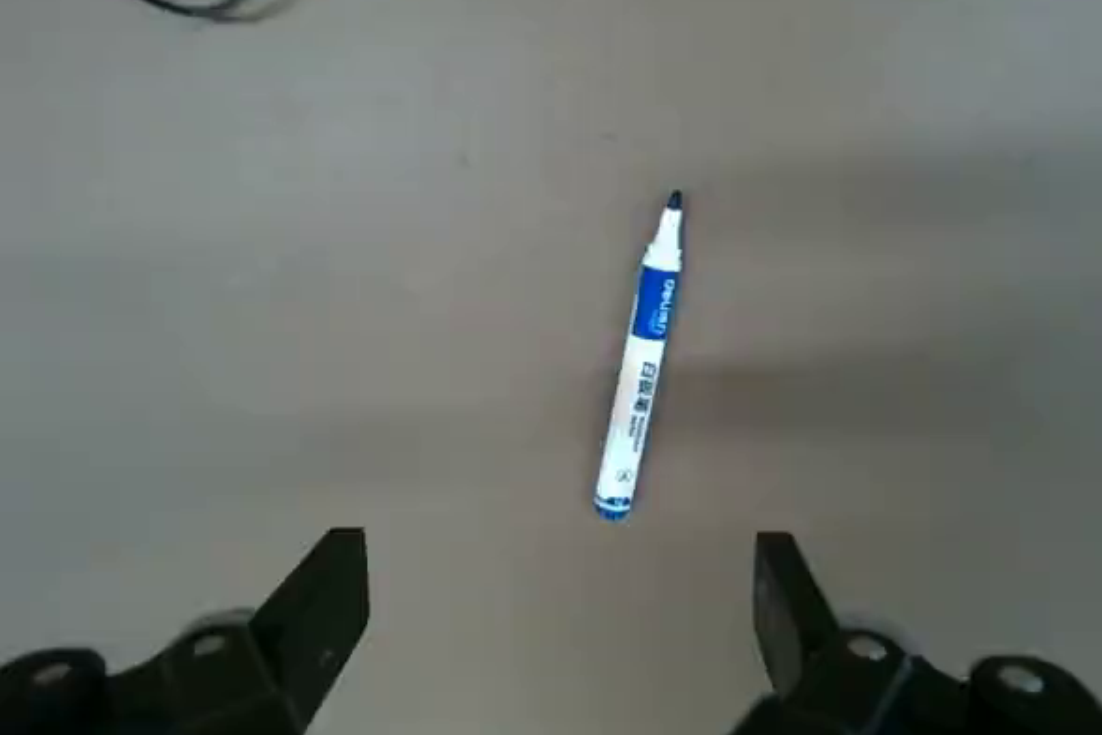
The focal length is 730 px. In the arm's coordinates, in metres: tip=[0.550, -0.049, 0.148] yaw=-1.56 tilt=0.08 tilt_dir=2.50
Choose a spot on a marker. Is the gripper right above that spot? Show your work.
Marker: pixel (664, 254)
Where the gripper would land: (606, 367)
Gap right in the image: about 0.024 m
Gap up in the image: about 0.048 m
Image right, in the arm's axes = (cos(yaw), sin(yaw)) = (cos(-1.56), sin(-1.56)) = (0.011, -1.000)
Image up, in the arm's axes = (-sin(yaw), cos(yaw)) = (1.000, 0.011)
Move = gap right * image right + gap up * image up = 0.024 * (0.011, -1.000) + 0.048 * (1.000, 0.011) = (0.048, -0.023) m
New position = tip + move = (0.550, -0.049) + (0.048, -0.023) = (0.598, -0.072) m
Length of the move = sqrt(0.048^2 + (-0.023)^2) = 0.053 m
Lined up (within 0.02 m)? 0.053 >= 0.02, so no
